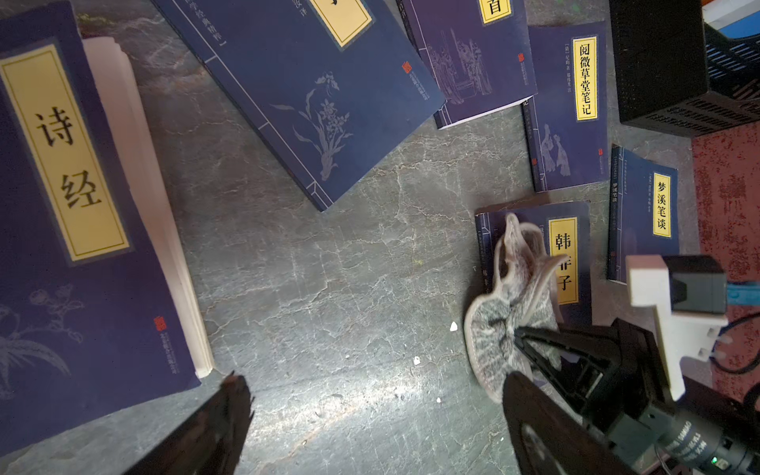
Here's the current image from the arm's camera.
**Question:** Report the 3D vector pointing from the gripper's fingertips to the book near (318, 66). Axes: x right, y up, z backward. Units: centimetres.
**Answer:** -4.4, 16.9, -10.5

**Question:** Express the yellow title label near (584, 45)'s location in a fingertip-centered frame whose axes match the camera (x right, y up, z backward). Units: centimetres.
**Answer:** 26.1, 27.4, -23.9

